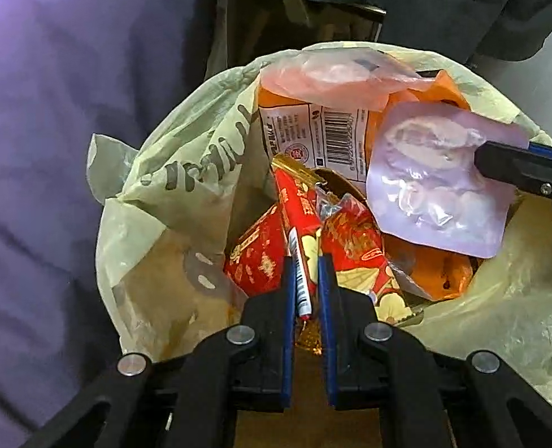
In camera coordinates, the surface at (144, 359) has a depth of 73 mm.
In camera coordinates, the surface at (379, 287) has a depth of 130 mm.
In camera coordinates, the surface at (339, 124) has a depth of 168 mm.
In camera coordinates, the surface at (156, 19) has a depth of 288 mm.
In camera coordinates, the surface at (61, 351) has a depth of 137 mm.
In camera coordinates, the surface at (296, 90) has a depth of 165 mm.
